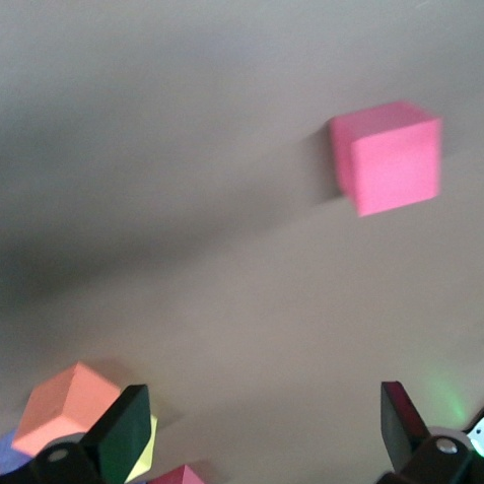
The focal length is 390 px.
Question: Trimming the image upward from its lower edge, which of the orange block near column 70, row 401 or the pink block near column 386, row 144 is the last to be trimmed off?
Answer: The pink block

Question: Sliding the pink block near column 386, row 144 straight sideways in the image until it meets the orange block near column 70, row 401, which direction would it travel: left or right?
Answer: Left

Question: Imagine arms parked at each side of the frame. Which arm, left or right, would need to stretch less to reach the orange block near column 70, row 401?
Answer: Left

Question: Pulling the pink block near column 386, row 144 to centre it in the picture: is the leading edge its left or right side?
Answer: Left

